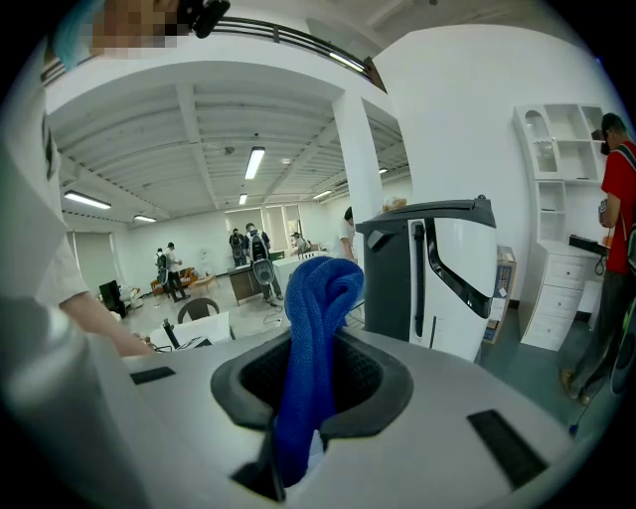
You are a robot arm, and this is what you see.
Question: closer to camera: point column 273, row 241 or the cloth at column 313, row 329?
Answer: the cloth at column 313, row 329

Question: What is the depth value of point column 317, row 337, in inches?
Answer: approximately 3.4 in

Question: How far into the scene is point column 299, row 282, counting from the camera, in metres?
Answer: approximately 0.100 m

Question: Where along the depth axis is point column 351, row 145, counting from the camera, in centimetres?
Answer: approximately 120.9 cm

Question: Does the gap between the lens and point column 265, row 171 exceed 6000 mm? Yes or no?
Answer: no

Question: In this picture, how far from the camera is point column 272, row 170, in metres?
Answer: approximately 3.267 m

